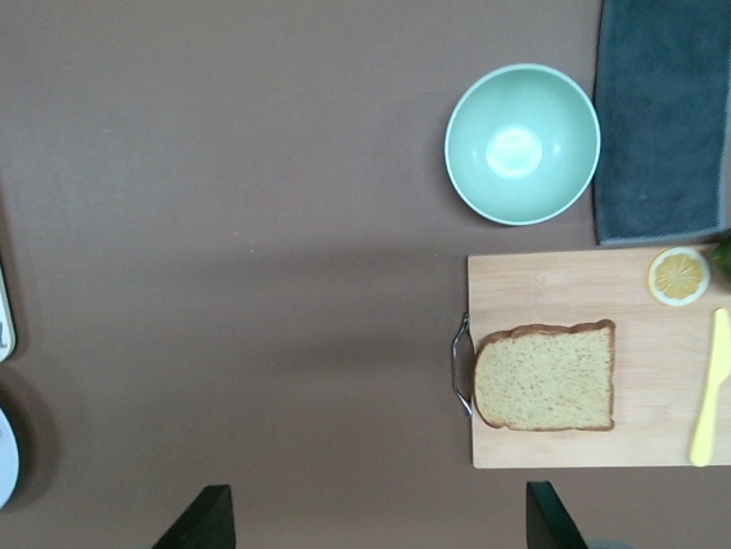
How far should the end effector advance along its axis to be level with the slice @ (x=544, y=377) (cm)? A rough figure will do.
Answer: about 34 centimeters
Right or left: which way to slide the gripper toward the green bowl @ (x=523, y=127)?
Answer: right
Left of the end effector or right of it, where's the slice @ (x=544, y=377)?
Answer: right
would 19 centimeters of forward travel leave the gripper short of the green bowl
Answer: yes
